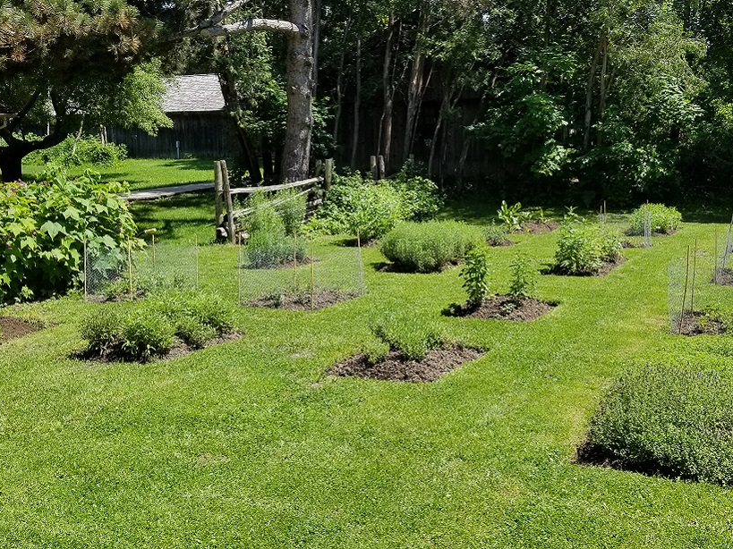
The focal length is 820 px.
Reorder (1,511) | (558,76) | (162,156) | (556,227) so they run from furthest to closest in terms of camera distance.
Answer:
(162,156)
(558,76)
(556,227)
(1,511)

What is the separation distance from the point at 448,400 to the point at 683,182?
1423cm

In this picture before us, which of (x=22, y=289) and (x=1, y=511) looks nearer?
(x=1, y=511)

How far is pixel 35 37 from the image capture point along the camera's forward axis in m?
12.0

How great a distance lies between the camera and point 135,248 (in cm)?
1069

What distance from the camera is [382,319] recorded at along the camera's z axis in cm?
740

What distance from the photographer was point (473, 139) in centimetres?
2011

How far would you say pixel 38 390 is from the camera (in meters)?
6.84

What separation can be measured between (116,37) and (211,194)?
919cm

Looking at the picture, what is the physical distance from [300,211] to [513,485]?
10314 millimetres

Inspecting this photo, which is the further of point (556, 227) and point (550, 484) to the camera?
point (556, 227)

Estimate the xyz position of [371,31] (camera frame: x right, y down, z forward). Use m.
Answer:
(0.13, -5.57, 18.87)

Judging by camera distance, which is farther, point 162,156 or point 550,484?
point 162,156

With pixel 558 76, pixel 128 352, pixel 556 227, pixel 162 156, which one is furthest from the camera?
pixel 162 156

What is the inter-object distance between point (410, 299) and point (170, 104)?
1167 inches

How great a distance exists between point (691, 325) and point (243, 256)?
692cm

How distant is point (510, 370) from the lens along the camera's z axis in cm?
695

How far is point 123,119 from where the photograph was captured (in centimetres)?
2004

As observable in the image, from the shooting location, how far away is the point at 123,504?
481cm

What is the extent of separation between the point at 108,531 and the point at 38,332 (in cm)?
465

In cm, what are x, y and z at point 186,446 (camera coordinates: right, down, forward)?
(-120, 116, 561)

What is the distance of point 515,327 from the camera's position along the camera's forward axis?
8.26 meters

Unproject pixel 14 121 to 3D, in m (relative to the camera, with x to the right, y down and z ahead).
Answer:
(-8.46, -3.70, 20.39)
